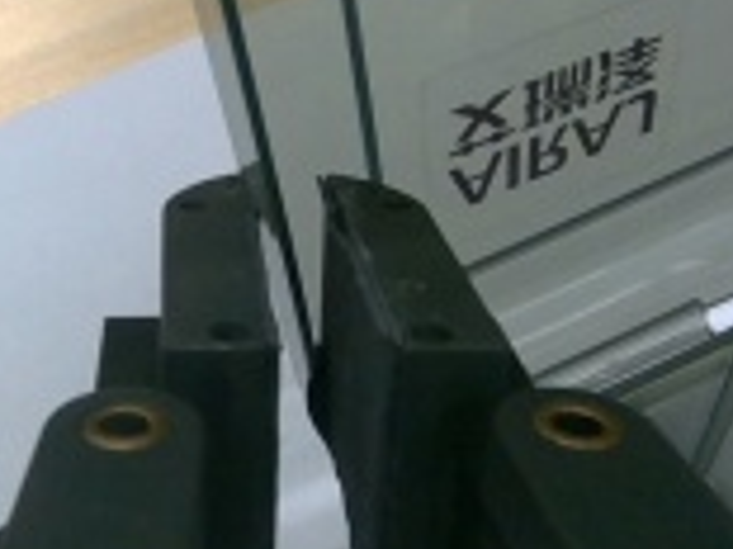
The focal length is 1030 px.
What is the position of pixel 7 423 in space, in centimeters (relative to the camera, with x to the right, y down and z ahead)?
(-6.2, 2.6, 17.2)

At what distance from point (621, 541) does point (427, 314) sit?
2.4 centimetres

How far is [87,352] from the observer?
0.18 meters

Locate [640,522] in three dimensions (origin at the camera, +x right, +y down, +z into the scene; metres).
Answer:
(0.016, 0.014, 0.065)

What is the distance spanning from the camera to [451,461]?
8.1 cm

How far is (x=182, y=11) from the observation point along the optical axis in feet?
0.84

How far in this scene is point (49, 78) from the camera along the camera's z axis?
24.7cm

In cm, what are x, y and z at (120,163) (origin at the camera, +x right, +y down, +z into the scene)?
(-5.0, -2.3, 20.2)

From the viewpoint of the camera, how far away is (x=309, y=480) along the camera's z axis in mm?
165

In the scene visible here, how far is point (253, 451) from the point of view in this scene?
81 millimetres

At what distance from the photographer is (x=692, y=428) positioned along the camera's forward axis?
0.12 meters

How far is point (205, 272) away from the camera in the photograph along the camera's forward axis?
0.09 meters

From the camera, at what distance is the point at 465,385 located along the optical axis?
7.9 centimetres

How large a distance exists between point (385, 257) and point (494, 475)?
2.3 cm

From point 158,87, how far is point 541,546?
167mm
